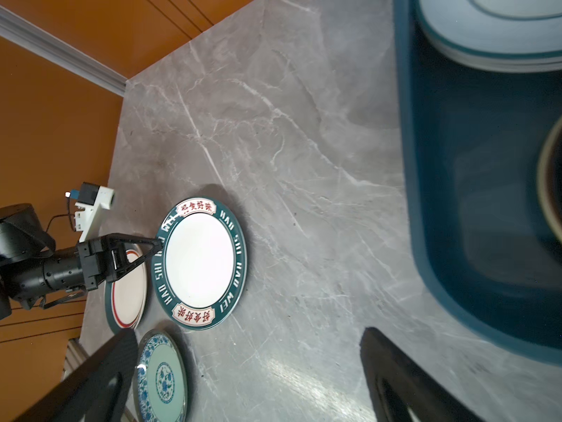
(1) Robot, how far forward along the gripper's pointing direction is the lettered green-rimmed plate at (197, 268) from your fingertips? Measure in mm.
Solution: It's 233 mm.
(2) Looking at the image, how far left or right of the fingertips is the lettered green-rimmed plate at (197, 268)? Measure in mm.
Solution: Something like 83 mm to the left.
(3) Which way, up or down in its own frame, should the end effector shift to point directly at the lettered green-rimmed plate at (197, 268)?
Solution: The gripper should go down.
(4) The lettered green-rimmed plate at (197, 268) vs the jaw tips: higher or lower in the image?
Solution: In the image, the lettered green-rimmed plate at (197, 268) appears higher than the jaw tips.
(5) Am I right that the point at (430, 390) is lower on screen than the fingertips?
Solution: Yes.
